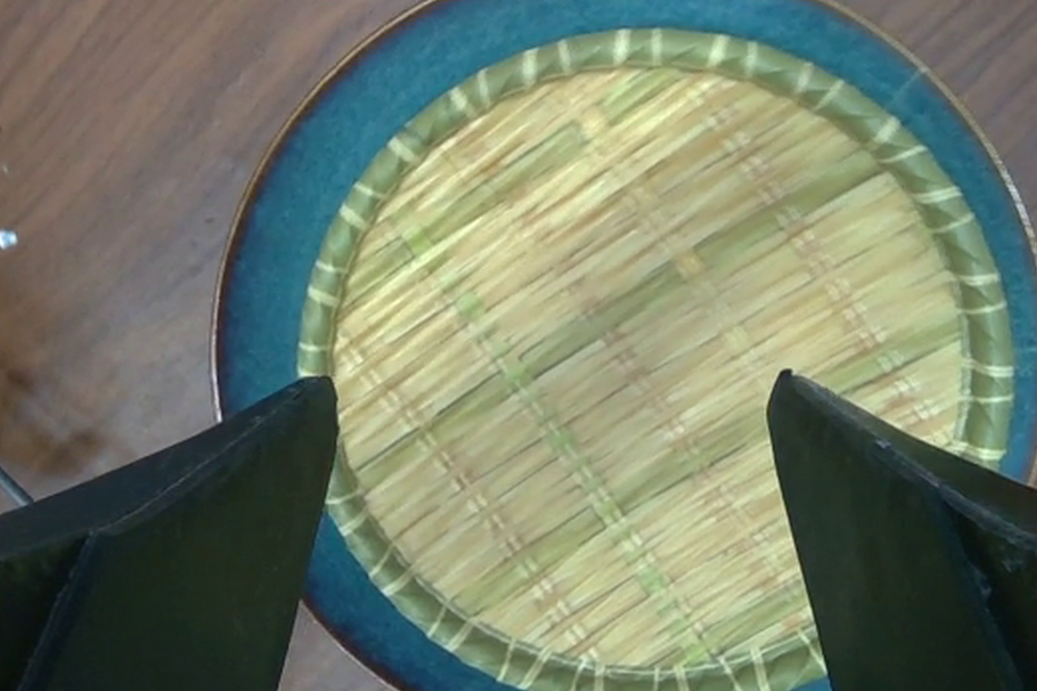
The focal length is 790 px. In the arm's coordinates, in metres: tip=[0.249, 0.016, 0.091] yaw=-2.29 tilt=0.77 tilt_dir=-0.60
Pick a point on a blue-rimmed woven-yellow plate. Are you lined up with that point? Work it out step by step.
Blue-rimmed woven-yellow plate: pixel (643, 349)
Spot straight below the gripper: (579, 343)
Offset right in the picture: about 0.018 m
Offset up in the picture: about -0.002 m
Picture right, in the arm's axes = (cos(yaw), sin(yaw)) = (cos(-2.29), sin(-2.29)) = (-0.659, -0.752)
Picture up, in the arm's axes = (-sin(yaw), cos(yaw)) = (0.752, -0.659)
Move = offset right * picture right + offset up * picture up = 0.018 * (-0.659, -0.752) + (-0.002) * (0.752, -0.659) = (-0.013, -0.012) m
Target = tip + move = (0.249, 0.016) + (-0.013, -0.012) = (0.236, 0.004) m
Length of the move = sqrt((-0.013)^2 + (-0.012)^2) = 0.018 m
Lined up (within 0.02 m)? 0.018 < 0.02, so yes
